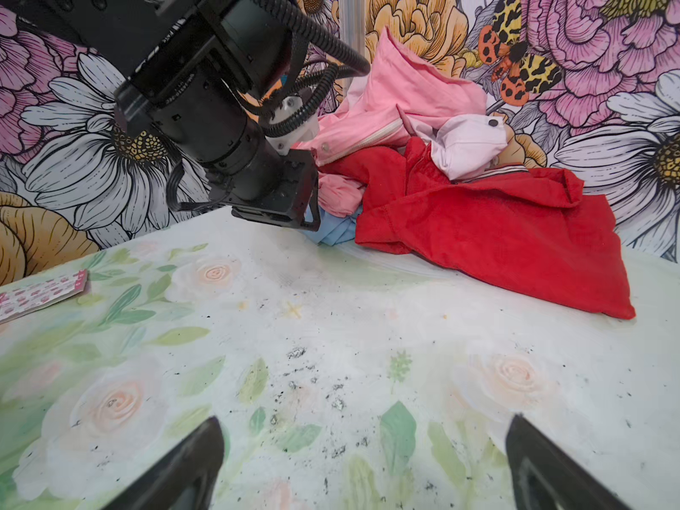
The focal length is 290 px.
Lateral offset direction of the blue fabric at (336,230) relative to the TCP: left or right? left
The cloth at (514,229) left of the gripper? no
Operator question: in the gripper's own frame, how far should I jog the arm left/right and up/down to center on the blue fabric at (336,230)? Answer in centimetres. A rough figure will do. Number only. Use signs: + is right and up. -4, -5
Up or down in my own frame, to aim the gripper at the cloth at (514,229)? down
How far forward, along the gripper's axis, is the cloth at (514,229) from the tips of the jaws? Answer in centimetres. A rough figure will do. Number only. 29
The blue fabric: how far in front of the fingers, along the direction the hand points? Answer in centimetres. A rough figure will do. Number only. 34
